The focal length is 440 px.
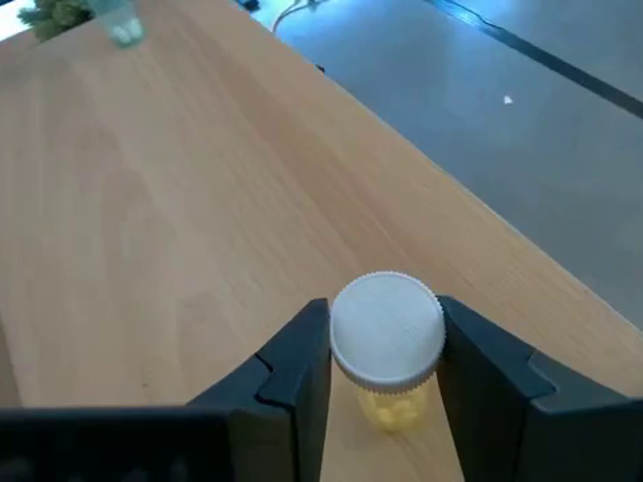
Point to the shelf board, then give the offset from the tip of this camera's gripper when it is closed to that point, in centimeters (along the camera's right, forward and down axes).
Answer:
[176,201], offset (-8.5, 10.2, -3.7)

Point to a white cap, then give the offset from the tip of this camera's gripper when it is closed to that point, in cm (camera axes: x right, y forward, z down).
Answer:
[387,351], offset (-0.2, -1.8, 0.5)

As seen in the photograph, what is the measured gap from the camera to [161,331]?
175 millimetres

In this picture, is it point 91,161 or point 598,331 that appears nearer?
point 598,331

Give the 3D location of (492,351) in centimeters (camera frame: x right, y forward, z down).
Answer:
(3.0, 7.4, 1.9)

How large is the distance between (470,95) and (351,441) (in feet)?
5.494

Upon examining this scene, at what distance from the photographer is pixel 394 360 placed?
0.089 m

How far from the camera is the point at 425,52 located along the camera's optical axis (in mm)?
1774

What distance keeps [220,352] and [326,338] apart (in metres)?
0.090

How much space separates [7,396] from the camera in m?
0.335

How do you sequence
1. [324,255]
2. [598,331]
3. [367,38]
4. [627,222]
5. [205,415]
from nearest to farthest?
[205,415], [598,331], [324,255], [627,222], [367,38]

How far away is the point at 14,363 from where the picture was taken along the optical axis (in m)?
0.179

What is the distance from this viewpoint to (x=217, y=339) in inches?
6.62

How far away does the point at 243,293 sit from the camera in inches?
6.96

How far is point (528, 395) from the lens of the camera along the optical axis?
0.059 metres

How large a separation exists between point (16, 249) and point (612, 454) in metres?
0.244

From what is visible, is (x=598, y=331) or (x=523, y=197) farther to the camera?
(x=523, y=197)

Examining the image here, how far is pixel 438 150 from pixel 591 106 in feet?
1.860

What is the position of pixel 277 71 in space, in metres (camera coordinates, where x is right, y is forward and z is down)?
(-0.025, 0.252, -0.098)
